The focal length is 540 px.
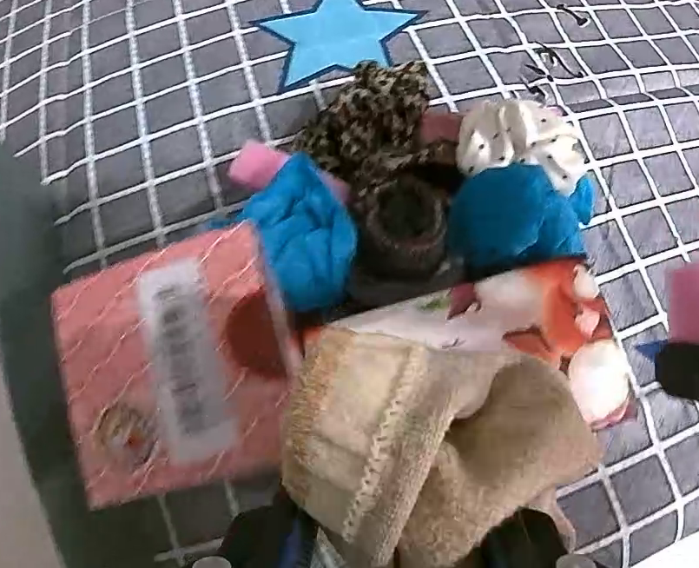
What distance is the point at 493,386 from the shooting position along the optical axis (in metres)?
0.10

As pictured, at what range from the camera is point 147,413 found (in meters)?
0.15

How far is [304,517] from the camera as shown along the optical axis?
0.09 metres

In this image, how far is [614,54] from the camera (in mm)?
374

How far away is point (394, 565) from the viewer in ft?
0.29

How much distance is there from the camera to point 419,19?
0.38 metres

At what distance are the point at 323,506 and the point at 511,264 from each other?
0.20m

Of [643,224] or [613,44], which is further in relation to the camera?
[613,44]

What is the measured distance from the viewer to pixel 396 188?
27.4cm

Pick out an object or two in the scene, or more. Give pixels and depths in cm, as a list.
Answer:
- leopard-print cloth (374, 115): 29.2 cm
- fox (535, 324): 24.1 cm
- blue star (335, 33): 37.8 cm
- bunched beige sock (431, 445): 8.6 cm
- white dotted cloth (517, 142): 26.0 cm
- grey checked mat (144, 29): 38.4 cm

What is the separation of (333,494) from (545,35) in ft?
1.34

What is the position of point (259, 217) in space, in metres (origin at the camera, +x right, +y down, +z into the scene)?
(-0.040, -0.030, 0.235)

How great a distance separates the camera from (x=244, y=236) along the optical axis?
0.556 ft

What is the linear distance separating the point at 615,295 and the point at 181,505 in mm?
297

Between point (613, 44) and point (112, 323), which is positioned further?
point (613, 44)

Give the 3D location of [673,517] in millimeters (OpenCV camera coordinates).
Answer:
(195, 138, 256)

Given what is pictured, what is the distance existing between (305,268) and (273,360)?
9.3 cm
